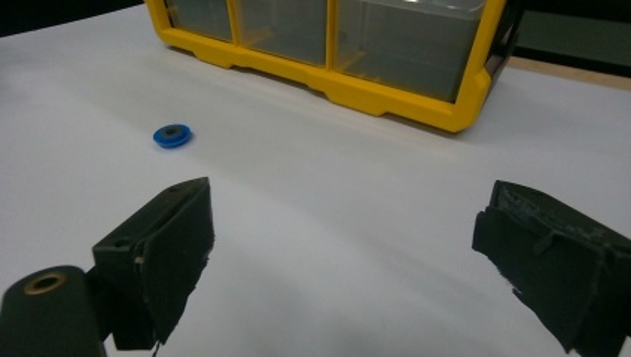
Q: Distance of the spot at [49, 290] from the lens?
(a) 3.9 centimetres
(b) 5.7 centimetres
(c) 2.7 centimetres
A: (b)
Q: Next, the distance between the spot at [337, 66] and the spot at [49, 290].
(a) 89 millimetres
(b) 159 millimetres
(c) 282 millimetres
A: (c)
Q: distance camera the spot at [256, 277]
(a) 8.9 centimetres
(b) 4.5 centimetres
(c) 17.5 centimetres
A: (c)
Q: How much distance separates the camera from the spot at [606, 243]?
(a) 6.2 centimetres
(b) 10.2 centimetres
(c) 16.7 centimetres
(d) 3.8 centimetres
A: (a)
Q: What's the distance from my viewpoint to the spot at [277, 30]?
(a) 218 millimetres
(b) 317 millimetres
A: (b)
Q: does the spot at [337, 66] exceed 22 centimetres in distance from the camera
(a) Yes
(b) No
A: (a)
